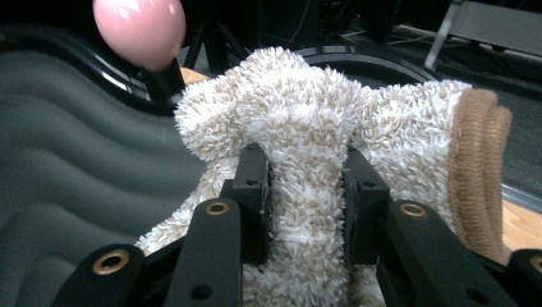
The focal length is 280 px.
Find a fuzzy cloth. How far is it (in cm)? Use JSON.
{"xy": [281, 104], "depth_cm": 9.8}
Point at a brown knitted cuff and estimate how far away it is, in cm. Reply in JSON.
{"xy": [482, 118], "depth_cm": 9.5}
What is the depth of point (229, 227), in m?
0.067
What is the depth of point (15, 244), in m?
0.128
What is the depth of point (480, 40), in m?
1.267
